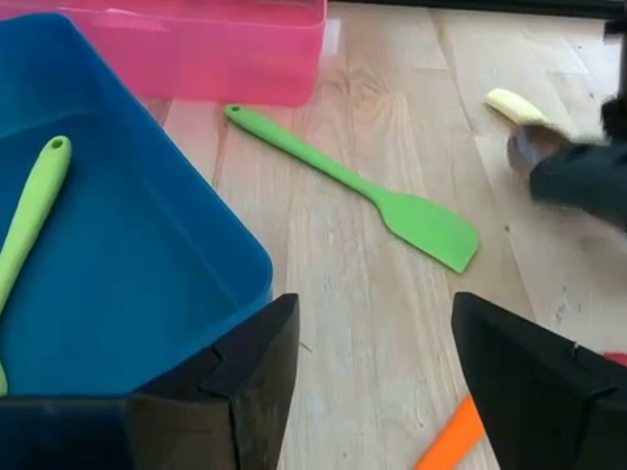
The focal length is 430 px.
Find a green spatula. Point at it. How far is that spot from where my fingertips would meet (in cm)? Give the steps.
Where the fingertips would meet: at (374, 309), depth ≈ 10.9 cm
Green spatula: at (358, 183), depth ≈ 28.3 cm
Ahead = object depth − fingertip depth = 28.3 − 10.9 = 17.4 cm
Right of the fingertips ≈ 0.6 cm
Down from the fingertips ≈ -5.5 cm
Total distance = √(ahead² + right² + down²) = √(17.4² + 0.6² + (-5.5)²) = 18.3 cm
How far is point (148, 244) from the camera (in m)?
0.244
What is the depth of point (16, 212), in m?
0.243
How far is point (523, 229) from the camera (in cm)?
27.6
